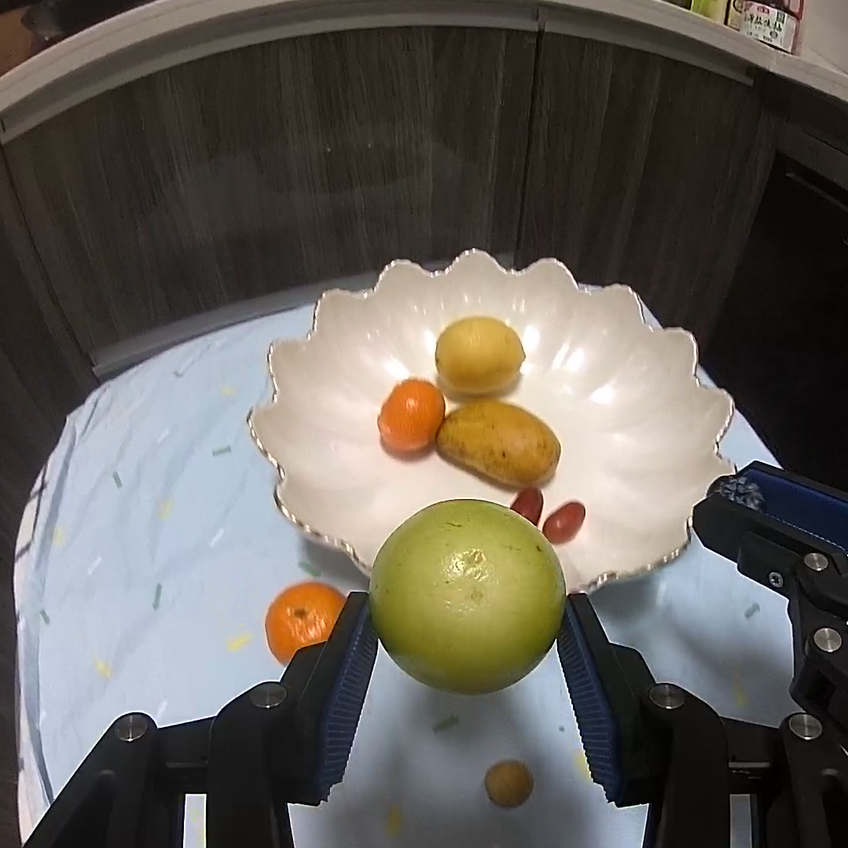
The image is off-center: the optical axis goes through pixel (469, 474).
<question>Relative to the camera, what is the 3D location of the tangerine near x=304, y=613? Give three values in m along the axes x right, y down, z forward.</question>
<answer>(-0.077, 0.062, 0.215)</answer>
